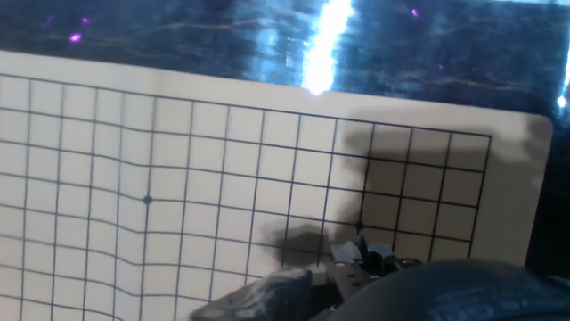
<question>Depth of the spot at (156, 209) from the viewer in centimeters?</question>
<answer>approx. 27.6 cm</answer>
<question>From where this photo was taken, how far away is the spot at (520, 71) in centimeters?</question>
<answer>approx. 24.5 cm</answer>
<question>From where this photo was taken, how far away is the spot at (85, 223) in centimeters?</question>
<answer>approx. 28.2 cm</answer>
